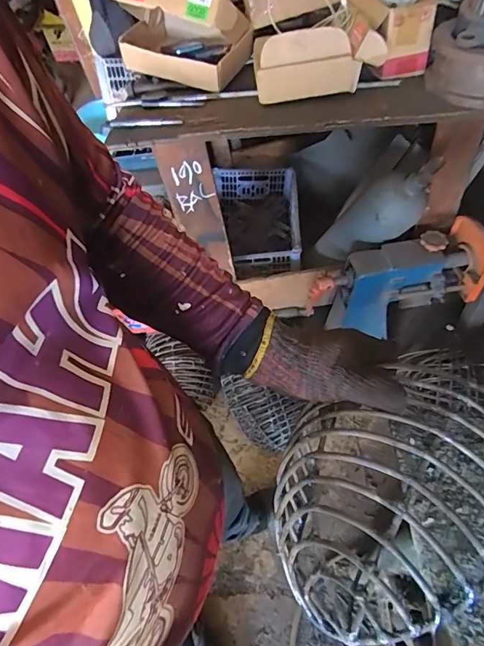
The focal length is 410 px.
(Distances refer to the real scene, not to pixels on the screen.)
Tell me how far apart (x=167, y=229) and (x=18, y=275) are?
0.631 ft

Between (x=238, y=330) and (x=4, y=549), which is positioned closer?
(x=4, y=549)

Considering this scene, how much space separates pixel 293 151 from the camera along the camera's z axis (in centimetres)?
171.5

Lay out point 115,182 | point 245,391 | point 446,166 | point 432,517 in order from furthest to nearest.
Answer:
point 245,391
point 446,166
point 115,182
point 432,517

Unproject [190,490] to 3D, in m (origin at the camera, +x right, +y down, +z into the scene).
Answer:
(-0.032, 0.105, 0.270)

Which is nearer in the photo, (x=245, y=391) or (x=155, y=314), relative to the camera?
(x=155, y=314)

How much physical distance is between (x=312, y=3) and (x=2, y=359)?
3.696 ft

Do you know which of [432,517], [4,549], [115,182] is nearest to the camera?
[4,549]

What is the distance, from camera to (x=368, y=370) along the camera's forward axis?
349 millimetres

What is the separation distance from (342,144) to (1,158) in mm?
1538

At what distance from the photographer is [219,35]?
3.276 feet

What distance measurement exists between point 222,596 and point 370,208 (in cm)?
103.7

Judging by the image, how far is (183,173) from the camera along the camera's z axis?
0.96 m

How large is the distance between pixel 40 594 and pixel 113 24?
160.8 cm

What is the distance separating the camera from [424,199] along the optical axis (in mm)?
1013

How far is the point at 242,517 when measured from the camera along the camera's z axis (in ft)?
3.38

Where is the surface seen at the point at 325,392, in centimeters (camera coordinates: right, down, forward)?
(7.3, 6.0, 36.0)

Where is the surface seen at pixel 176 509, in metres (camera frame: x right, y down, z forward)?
(-0.038, 0.111, 0.256)

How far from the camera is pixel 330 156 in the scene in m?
1.59

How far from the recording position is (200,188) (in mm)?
1005

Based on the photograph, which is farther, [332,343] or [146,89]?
[146,89]

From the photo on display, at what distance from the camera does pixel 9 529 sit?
0.644ft

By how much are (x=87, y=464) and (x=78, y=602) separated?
6.0cm
